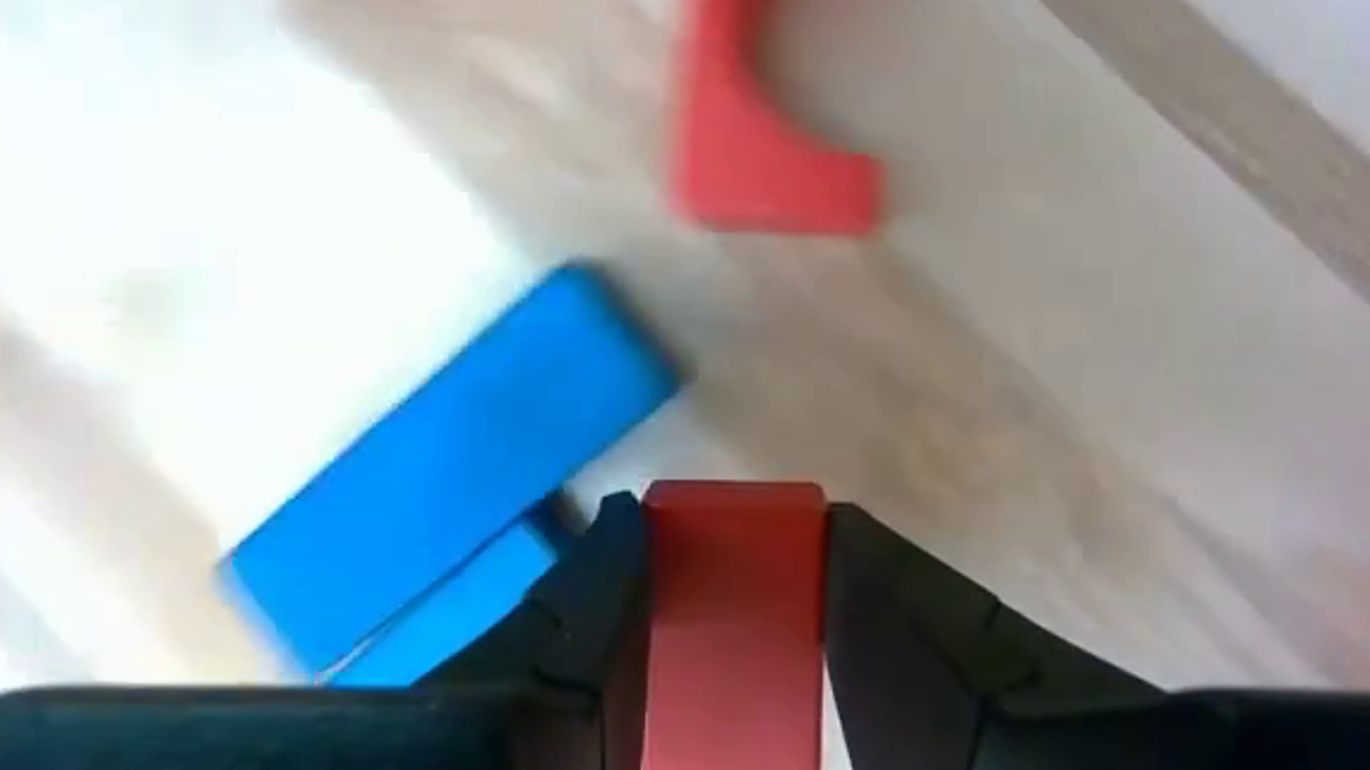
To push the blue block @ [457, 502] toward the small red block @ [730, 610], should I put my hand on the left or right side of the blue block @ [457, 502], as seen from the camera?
Left
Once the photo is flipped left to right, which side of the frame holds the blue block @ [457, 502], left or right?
Right
